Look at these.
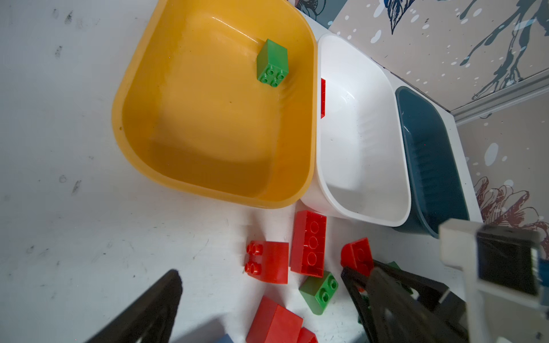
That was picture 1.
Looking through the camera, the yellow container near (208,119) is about nine inches away.
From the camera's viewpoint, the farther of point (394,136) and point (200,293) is point (394,136).
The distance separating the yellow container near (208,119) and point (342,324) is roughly eleven inches.
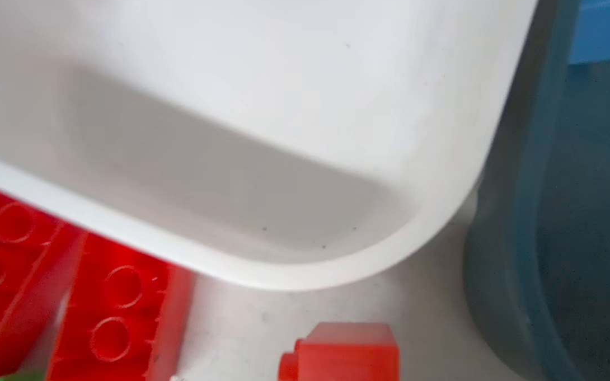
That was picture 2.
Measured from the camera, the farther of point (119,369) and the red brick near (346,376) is point (119,369).
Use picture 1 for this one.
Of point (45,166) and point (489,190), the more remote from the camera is point (489,190).
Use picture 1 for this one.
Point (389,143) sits twelve inches from the camera.
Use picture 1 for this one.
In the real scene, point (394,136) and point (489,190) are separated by twenty-one inches, point to point.
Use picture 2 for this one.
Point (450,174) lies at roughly three inches from the camera.
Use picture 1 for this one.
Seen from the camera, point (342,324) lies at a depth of nine inches.
